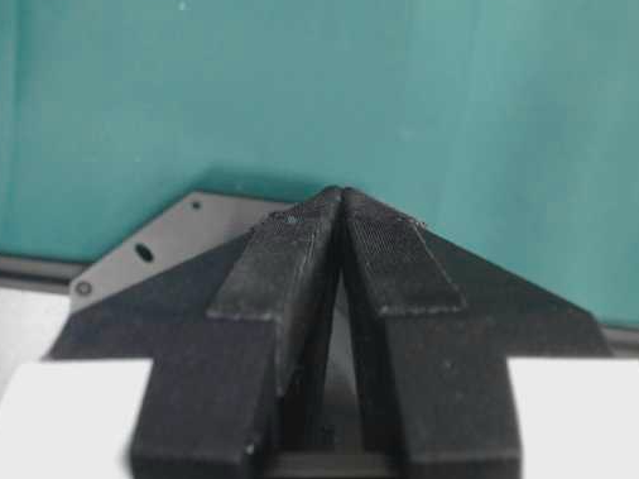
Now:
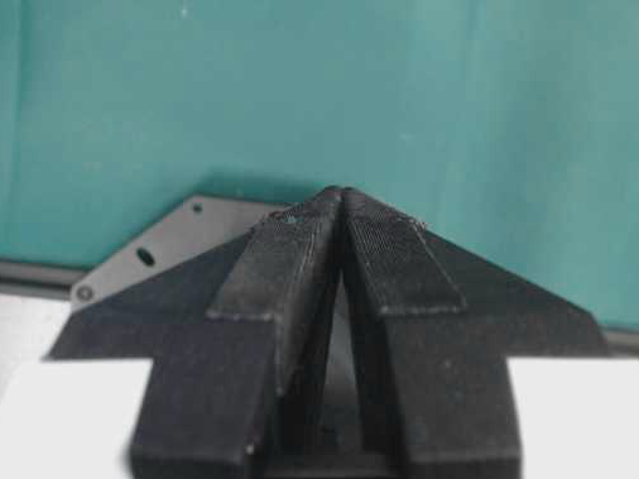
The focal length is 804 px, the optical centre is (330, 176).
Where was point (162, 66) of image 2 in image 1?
[161, 62]
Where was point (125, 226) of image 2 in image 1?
[124, 222]
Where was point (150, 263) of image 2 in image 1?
[149, 259]
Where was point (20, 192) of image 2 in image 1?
[19, 187]
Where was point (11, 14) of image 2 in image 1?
[9, 8]
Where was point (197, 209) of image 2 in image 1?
[196, 205]
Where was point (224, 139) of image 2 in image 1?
[223, 136]
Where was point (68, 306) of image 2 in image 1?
[67, 300]
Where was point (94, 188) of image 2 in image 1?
[92, 184]
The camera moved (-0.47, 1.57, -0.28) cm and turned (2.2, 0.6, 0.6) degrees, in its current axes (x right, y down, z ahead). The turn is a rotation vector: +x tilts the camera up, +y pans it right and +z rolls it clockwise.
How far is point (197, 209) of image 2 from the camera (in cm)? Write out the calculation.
Same point in image 1: (196, 205)
Lens distortion: small
With the camera's turn undone = (196, 205) rotated by (-2.2, -0.6, -0.6) degrees = (188, 238)
Shift in y = 238 - 209 = 29 px
Pixels from centre = 238 - 176 = 62 px
Depth = (focal length · move down - pixels from centre · move ahead) / shift = (804 · 1.57 - 62 · (-0.28)) / 29 = (1262.28 - (-17.36)) / 29 = 1279.64 / 29 = 44.1 cm
